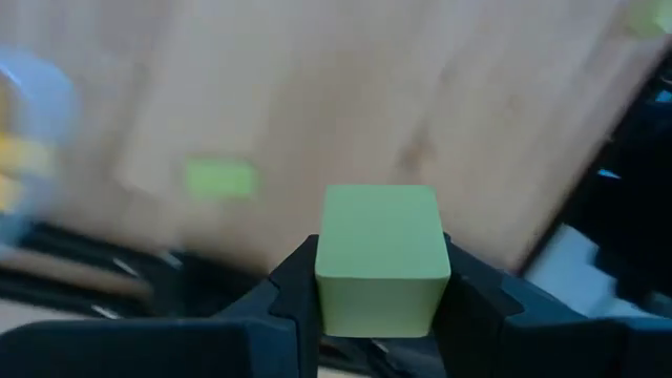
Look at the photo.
Query: To pick up the light green block, how wide is it across? Answer in centimeters.
Result: 3.2
